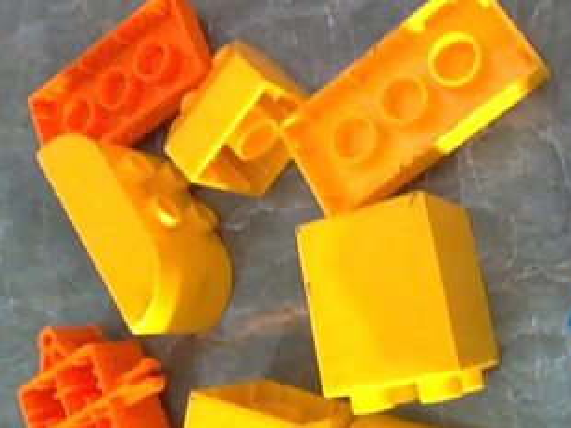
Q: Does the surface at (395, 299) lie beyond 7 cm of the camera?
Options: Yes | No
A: Yes
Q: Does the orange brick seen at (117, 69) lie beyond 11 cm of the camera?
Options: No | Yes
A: Yes
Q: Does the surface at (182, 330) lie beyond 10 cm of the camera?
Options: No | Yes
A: Yes
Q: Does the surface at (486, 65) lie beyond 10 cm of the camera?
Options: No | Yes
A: Yes
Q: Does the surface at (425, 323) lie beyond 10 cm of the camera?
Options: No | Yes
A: Yes
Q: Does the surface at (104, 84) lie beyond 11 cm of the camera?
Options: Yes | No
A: Yes
